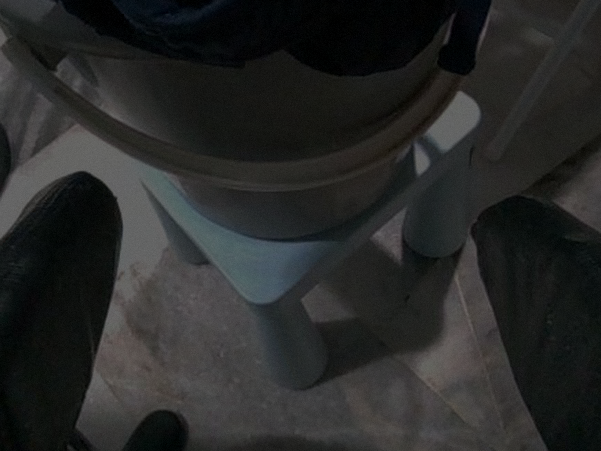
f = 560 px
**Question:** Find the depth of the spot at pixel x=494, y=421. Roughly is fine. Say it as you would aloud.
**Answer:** twenty-seven inches

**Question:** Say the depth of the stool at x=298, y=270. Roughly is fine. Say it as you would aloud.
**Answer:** twenty inches

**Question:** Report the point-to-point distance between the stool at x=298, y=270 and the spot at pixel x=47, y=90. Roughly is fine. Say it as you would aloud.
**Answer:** eleven inches

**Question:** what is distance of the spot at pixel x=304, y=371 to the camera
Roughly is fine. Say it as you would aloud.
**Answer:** twenty-seven inches

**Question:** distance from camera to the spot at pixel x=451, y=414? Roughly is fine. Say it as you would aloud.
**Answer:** twenty-seven inches

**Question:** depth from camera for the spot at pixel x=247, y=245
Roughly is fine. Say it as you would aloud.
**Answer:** twenty-one inches

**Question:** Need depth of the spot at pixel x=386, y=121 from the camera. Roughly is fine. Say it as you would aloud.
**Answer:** fourteen inches

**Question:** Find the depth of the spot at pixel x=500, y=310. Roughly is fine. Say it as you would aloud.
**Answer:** four inches

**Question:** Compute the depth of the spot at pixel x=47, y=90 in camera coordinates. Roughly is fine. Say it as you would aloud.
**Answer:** eleven inches

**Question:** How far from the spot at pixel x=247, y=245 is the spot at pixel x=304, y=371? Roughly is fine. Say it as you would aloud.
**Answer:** nine inches

